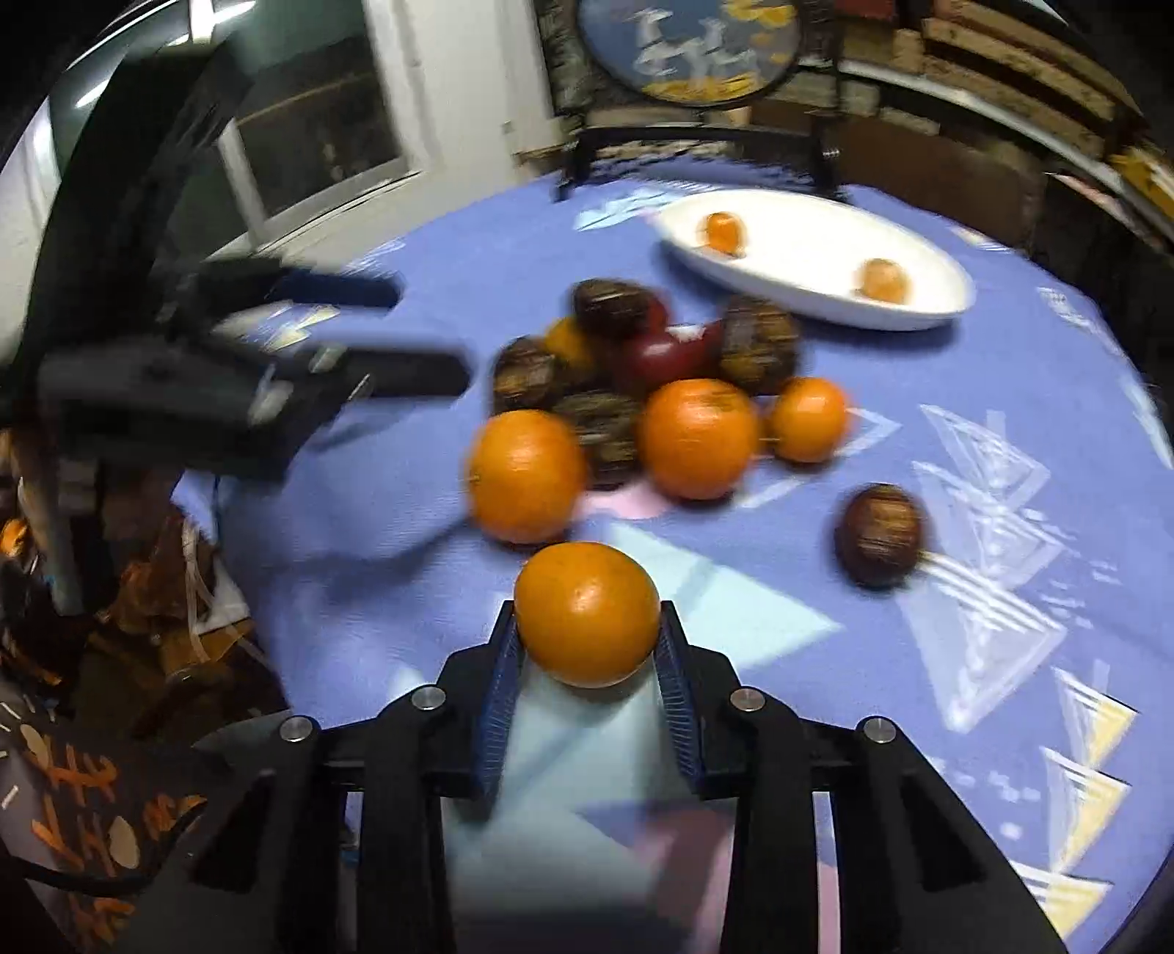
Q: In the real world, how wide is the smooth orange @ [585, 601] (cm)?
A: 3 cm
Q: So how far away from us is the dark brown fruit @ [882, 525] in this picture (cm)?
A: Looks like 13 cm.
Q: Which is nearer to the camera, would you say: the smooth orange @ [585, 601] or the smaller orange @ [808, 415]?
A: Should be the smooth orange.
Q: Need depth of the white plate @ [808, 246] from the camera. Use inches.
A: 13 in from the camera.
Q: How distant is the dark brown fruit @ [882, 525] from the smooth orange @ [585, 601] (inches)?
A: About 4 in, straight-line.
